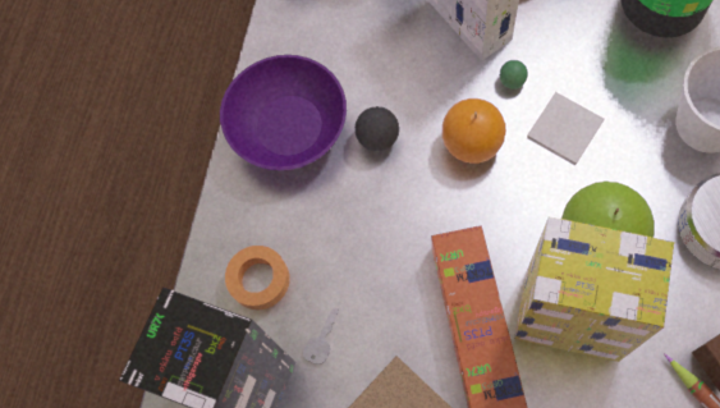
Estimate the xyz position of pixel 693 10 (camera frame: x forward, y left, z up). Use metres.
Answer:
(0.789, -0.320, 0.185)

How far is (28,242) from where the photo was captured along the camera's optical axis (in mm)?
1760

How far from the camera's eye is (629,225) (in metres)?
0.699

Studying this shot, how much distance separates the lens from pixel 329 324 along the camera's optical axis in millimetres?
765

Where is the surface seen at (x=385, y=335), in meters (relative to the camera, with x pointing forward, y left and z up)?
(0.761, -0.023, -0.118)

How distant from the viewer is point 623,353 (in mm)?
698

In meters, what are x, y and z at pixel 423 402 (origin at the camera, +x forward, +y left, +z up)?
(0.678, -0.051, -0.158)

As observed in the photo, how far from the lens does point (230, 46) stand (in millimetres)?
1872

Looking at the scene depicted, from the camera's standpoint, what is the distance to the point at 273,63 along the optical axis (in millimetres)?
825

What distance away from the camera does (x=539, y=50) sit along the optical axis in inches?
33.12

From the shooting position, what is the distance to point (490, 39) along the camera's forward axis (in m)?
0.810

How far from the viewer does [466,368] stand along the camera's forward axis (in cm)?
70.7
